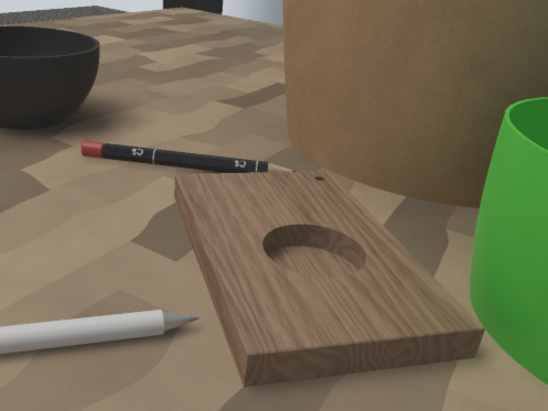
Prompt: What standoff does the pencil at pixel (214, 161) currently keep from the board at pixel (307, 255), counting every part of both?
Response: 17 mm

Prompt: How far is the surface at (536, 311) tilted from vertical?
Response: 7 deg

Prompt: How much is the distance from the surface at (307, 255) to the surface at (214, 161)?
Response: 105 mm

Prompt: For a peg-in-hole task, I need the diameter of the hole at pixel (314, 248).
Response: 45 mm

